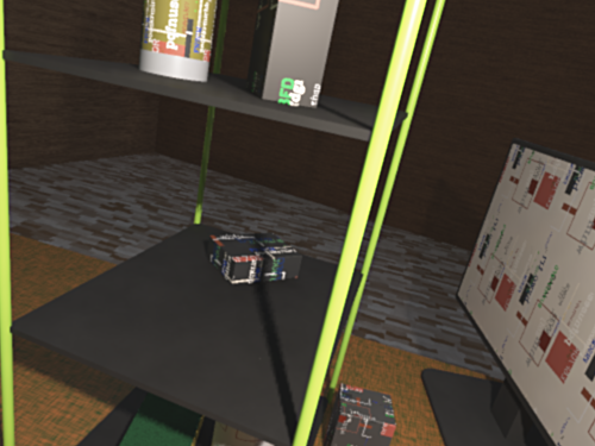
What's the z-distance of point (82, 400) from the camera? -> 537 mm.
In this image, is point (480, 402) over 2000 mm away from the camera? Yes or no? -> No.
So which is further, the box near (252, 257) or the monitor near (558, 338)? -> The monitor.
